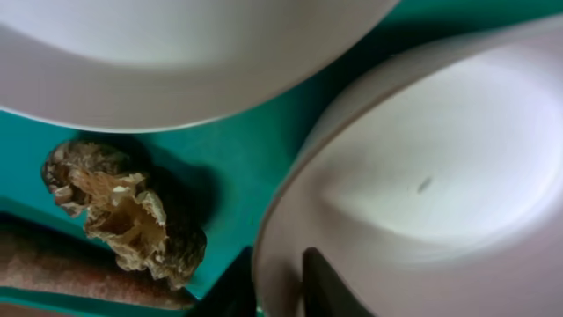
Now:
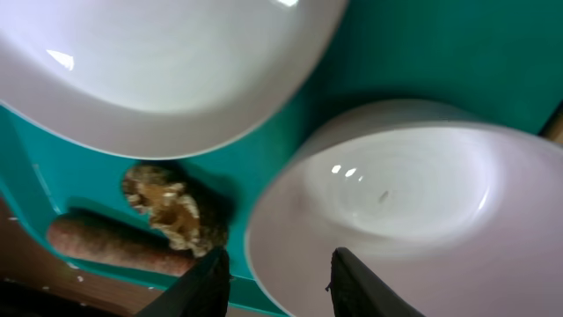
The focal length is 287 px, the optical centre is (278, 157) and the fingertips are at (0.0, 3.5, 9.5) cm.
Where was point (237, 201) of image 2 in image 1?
[218, 202]
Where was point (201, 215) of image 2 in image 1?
[170, 221]
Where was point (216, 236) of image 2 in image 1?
[191, 252]
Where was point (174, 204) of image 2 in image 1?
[128, 204]
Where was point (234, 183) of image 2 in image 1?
[218, 178]
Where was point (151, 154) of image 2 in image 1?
[103, 123]
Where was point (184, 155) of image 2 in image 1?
[152, 129]
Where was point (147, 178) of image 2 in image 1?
[88, 162]
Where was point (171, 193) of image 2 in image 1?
[124, 187]
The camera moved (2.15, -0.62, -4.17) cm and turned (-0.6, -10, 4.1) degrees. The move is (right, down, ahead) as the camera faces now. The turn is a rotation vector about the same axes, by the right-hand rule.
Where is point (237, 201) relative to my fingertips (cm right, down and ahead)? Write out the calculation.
In image 1: (218, 202)
Lens distortion: small
With the camera's turn undone = (218, 202) rotated by (0.6, 10, -4.1) degrees = (272, 200)
Parallax in x = 272 − 237 = 35 px
Pixels from centre = 272 − 278 = -6 px
Depth = (focal length × move right − pixels from centre × move ahead) / parallax = (287 × 2.15 − (-6) × (-4.17)) / 35 = (617.05 − 25.02) / 35 = 592.03 / 35 = 16.9 cm
Right of the camera = (x − centre x) × depth / focal length = (237 − 278) × 16.9 / 287 = -2.4 cm
Down from the camera = (y − centre y) × depth / focal length = (201 − 157) × 16.9 / 287 = 2.6 cm
Offset = (right, down, depth) − fingertips = (-2.4, 2.6, 16.9) − (0.0, 3.5, 9.5) = (-2.4, -0.9, 7.4) cm
Between the fingers? no
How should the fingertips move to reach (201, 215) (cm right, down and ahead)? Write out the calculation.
In image 1: (170, 221)
Lens distortion: small
With the camera's turn undone = (170, 221) rotated by (0.6, 10, -4.1) degrees = (229, 220)
Parallax in x = 229 − 201 = 28 px
Pixels from centre = 229 − 278 = -49 px
Depth = (focal length × move right − pixels from centre × move ahead) / parallax = (287 × 2.15 − (-49) × (-4.17)) / 28 = (617.05 − 204.33) / 28 = 412.72 / 28 = 14.7 cm
Right of the camera = (x − centre x) × depth / focal length = (201 − 278) × 14.7 / 287 = -3.9 cm
Down from the camera = (y − centre y) × depth / focal length = (215 − 157) × 14.7 / 287 = 3.0 cm
Offset = (right, down, depth) − fingertips = (-3.9, 3.0, 14.7) − (0.0, 3.5, 9.5) = (-3.9, -0.5, 5.2) cm
Between the fingers? no
